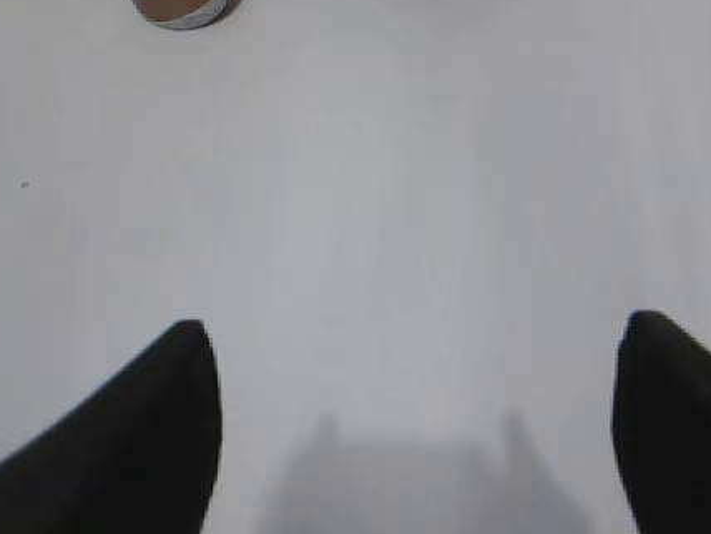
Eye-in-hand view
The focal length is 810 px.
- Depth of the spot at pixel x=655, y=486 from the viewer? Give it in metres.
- The spot at pixel x=655, y=486 is at a depth of 0.105 m.
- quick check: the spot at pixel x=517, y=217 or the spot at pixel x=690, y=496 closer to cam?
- Looking at the spot at pixel x=517, y=217 and the spot at pixel x=690, y=496, what sits nearer the lens is the spot at pixel x=690, y=496.
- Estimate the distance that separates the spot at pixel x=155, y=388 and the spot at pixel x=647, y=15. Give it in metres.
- The straight-line distance between the spot at pixel x=155, y=388 and the spot at pixel x=647, y=15 is 0.368 m.
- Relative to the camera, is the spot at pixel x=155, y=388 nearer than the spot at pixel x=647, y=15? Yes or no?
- Yes.
